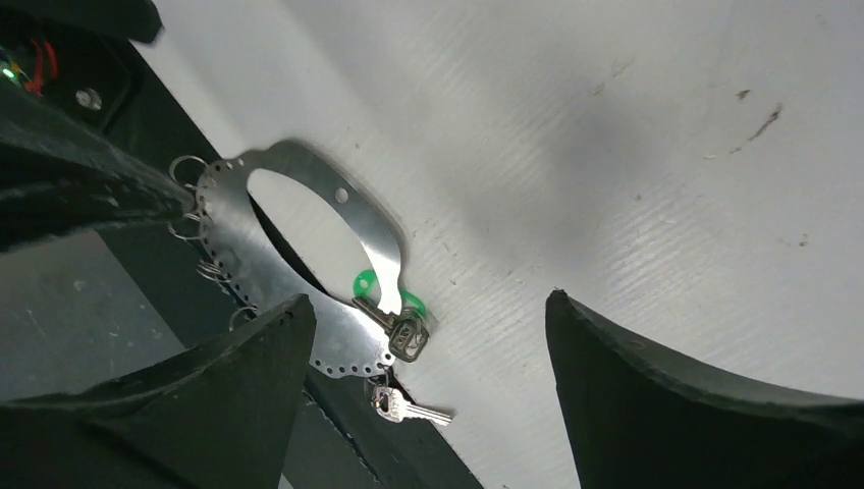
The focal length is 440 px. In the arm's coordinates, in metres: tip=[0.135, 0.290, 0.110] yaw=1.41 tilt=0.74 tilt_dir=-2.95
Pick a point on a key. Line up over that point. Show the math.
Key: at (394, 408)
Spot straight below the gripper: (483, 247)
Offset right in the picture ~ -0.055 m
Offset up in the picture ~ -0.106 m
Picture right, in the arm's axes = (cos(yaw), sin(yaw)) = (cos(1.41), sin(1.41)) = (0.160, 0.987)
Picture up, in the arm's axes = (-sin(yaw), cos(yaw)) = (-0.987, 0.160)
Move = offset right * picture right + offset up * picture up = -0.055 * (0.160, 0.987) + (-0.106) * (-0.987, 0.160) = (0.096, -0.071) m
Target = tip + move = (0.135, 0.290) + (0.096, -0.071) = (0.231, 0.219) m
Distance to move = sqrt(0.096**2 + (-0.071)**2) = 0.119 m
Lined up to begin with (within 0.02 m)? 0.119 >= 0.02, so no
